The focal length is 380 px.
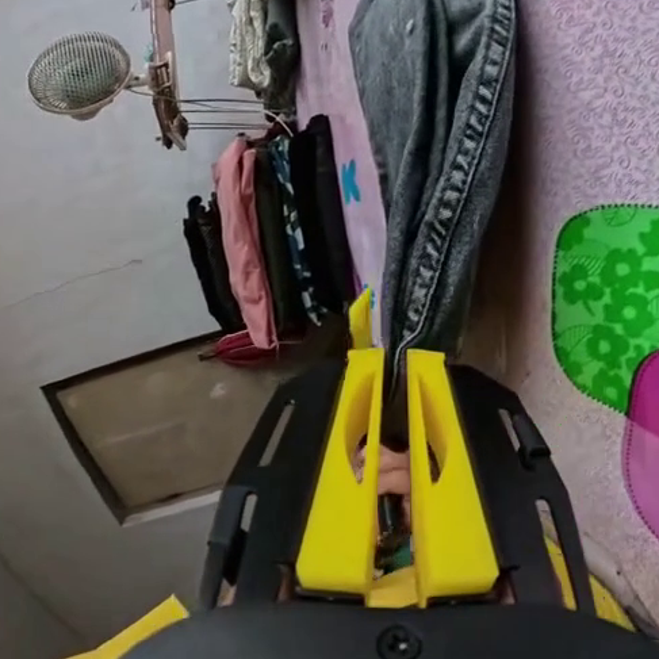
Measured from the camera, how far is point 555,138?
18.8cm

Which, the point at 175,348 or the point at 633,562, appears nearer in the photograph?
the point at 633,562

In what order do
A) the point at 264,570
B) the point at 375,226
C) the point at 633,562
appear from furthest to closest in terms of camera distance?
the point at 375,226 > the point at 633,562 > the point at 264,570

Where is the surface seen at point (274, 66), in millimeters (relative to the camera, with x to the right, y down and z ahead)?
(-164, -677, 854)

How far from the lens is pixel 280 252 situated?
0.724 meters

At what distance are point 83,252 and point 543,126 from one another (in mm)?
1961

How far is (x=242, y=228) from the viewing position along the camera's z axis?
68.4 centimetres

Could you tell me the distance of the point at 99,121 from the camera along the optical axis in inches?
56.70

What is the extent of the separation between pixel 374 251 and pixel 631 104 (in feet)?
1.591

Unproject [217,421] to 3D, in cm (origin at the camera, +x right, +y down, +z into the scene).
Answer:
(-65.7, 51.9, 210.8)

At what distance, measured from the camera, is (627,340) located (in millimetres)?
178

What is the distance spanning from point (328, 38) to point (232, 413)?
1906mm

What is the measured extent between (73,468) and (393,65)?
2541mm

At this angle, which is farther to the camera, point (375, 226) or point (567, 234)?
point (375, 226)

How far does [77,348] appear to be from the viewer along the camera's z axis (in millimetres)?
1752

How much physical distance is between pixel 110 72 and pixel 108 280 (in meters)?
1.162

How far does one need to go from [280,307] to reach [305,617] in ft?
2.347

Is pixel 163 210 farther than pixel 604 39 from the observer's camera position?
Yes

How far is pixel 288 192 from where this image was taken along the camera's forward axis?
27.60 inches

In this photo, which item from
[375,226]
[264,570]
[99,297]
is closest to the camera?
[264,570]

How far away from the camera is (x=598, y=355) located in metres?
0.202

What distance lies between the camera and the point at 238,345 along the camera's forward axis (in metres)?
1.890

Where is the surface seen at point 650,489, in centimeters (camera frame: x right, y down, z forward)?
(20.0, 10.1, 16.9)
